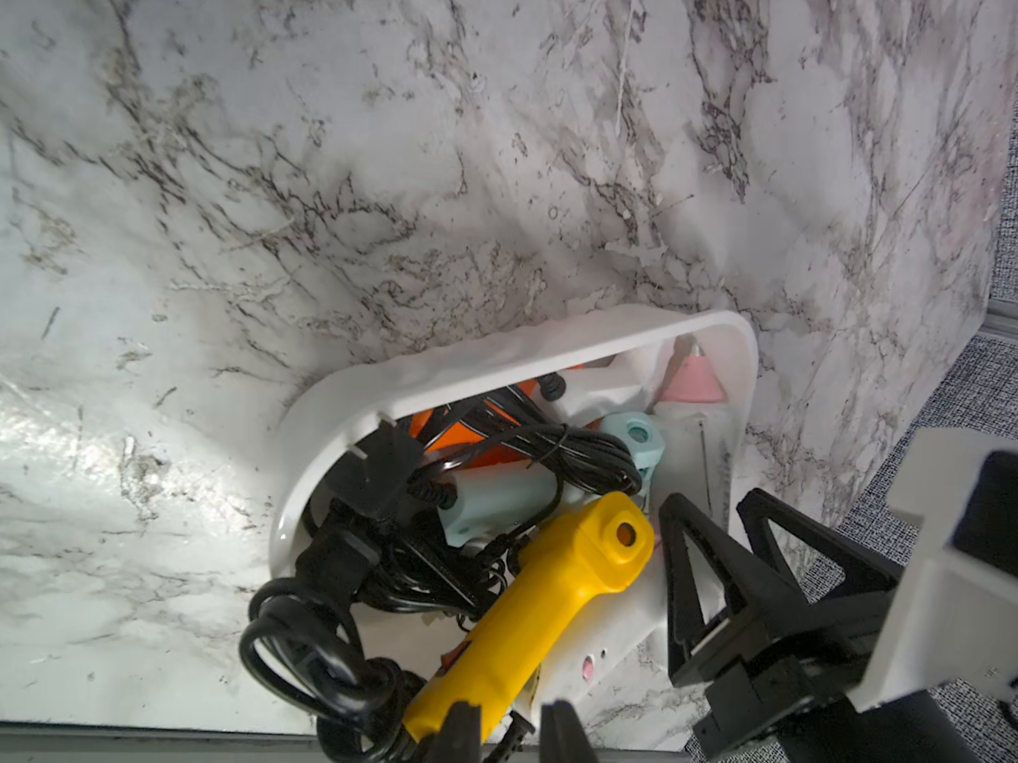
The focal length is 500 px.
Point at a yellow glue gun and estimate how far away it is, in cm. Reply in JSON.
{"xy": [588, 556], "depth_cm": 17.0}
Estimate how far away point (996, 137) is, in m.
0.45
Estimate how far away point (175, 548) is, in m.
0.19
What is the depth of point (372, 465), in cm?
14.3
